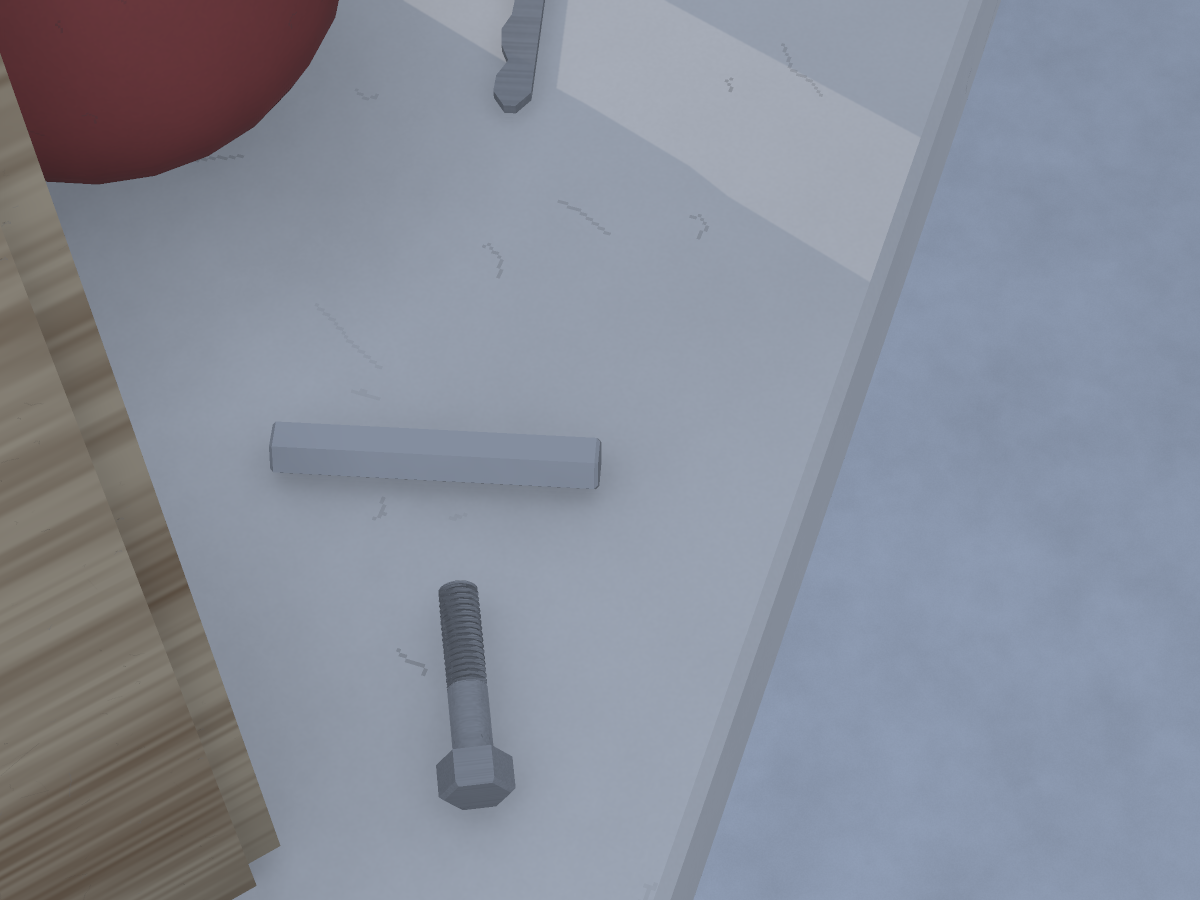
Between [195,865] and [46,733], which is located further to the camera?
[195,865]

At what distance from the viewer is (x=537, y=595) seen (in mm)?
371

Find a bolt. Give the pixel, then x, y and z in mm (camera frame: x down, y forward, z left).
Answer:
[473, 747], at (41, 348, 18)

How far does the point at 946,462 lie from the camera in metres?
1.461

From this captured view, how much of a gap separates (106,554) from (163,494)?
11.8 centimetres

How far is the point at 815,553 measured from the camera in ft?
4.698

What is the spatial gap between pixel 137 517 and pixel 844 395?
0.150 metres

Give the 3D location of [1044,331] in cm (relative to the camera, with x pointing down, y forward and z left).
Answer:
(-7.1, 150.7, -26.7)

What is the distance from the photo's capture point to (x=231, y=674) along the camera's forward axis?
1.200 ft

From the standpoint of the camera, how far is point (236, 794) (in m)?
0.332

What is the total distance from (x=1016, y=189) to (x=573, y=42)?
117.0cm

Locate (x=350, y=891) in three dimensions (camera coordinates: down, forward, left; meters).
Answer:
(0.061, 0.348, 0.035)

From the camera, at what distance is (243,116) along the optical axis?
0.387 meters

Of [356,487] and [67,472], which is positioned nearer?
[67,472]

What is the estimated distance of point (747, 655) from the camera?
0.366 metres

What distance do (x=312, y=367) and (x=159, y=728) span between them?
10.5 centimetres

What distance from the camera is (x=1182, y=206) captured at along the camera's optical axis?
1552 millimetres

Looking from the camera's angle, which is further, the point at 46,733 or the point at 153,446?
the point at 153,446
